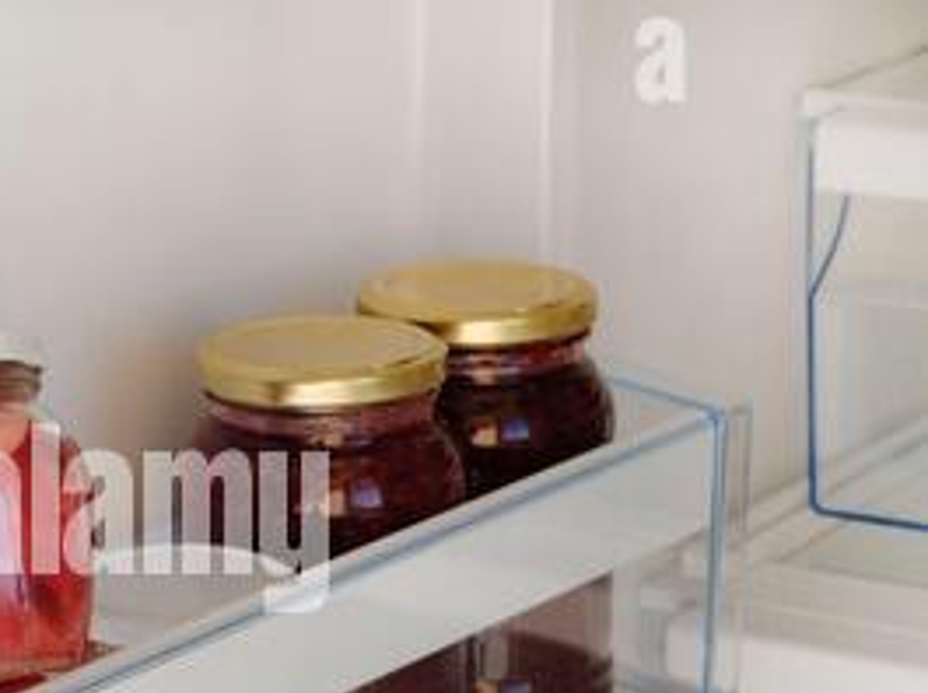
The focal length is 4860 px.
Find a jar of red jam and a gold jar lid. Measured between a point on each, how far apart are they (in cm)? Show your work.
Jar of red jam: at (358, 509), depth: about 135.6 cm
Gold jar lid: at (320, 362), depth: about 135.5 cm
Difference in the image plane: about 4.2 cm
Depth difference = 135.6 - 135.5 = 0.1 cm
Distance = sqrt(difference in the image plane^2 + depth difference^2) = sqrt(4.2^2 + 0.1^2) = 4.2 cm
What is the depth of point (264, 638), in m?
1.284
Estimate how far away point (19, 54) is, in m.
1.352
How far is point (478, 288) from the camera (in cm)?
143.5
